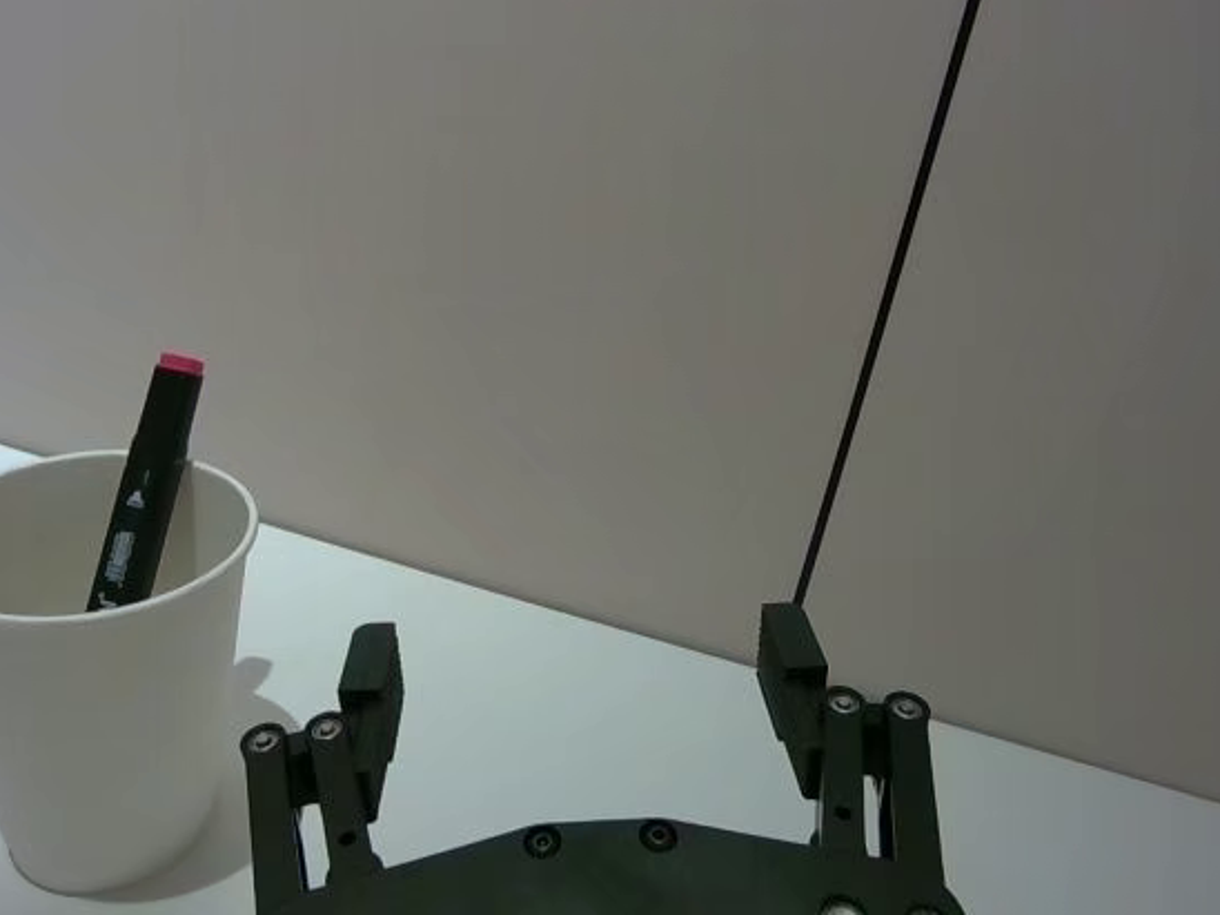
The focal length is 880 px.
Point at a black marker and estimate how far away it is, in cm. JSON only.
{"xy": [141, 497], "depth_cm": 27.6}
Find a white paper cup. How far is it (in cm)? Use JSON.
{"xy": [76, 740], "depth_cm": 24.3}
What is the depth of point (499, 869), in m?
0.106
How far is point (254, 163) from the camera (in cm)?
39.6
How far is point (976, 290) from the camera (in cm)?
32.4
